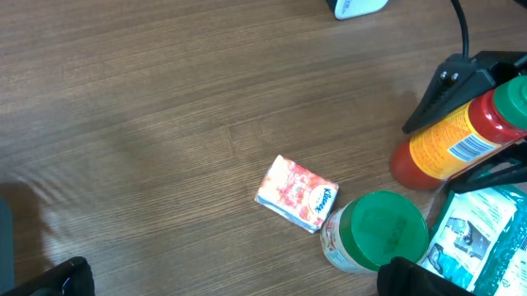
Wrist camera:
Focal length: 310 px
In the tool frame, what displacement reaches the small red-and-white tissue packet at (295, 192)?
right: 5.6 cm / down: 9.3 cm / forward: 20.0 cm
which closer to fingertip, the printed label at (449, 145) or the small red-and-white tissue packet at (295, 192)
small red-and-white tissue packet
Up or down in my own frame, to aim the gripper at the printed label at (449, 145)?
down
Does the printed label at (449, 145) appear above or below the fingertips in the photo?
above
